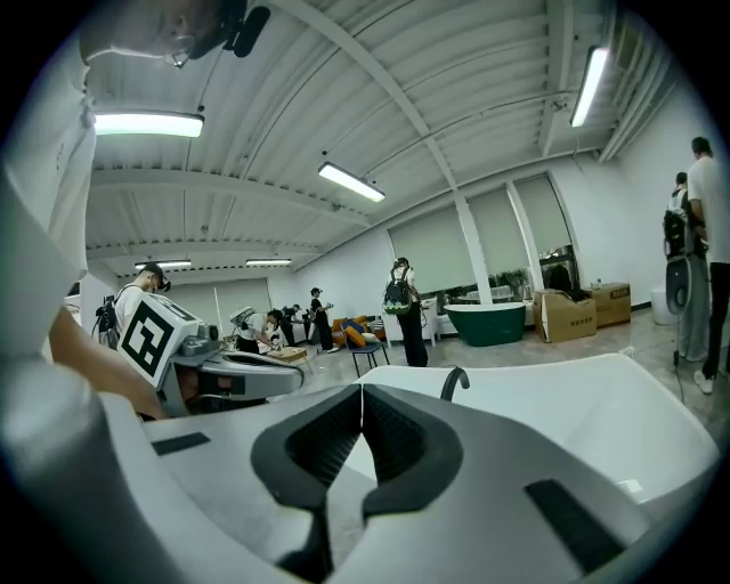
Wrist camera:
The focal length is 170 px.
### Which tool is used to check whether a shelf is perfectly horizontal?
A spirit level.

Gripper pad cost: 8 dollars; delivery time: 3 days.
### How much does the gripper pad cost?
The gripper pad costs 8 dollars.

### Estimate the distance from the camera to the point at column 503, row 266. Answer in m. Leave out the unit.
2.46

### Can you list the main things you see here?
Gripper jaws, white basin, people, backpacks, black-and-white square marker, green tub, cardboard boxes, chair, windows, ceiling lights.

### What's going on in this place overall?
Several people, some wearing backpacks and caps, are spread around a large white room with a ribbed ceiling and long bright lights. A gripper with dark jaws is in the foreground beside a white basin, and cardboard boxes and a green tub sit near the windows.

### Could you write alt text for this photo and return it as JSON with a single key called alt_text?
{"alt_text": "Fisheye view over a gripper's dark jaws into a bright room with a white basin and several people standing or working."}

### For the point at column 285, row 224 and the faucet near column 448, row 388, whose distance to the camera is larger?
point at column 285, row 224

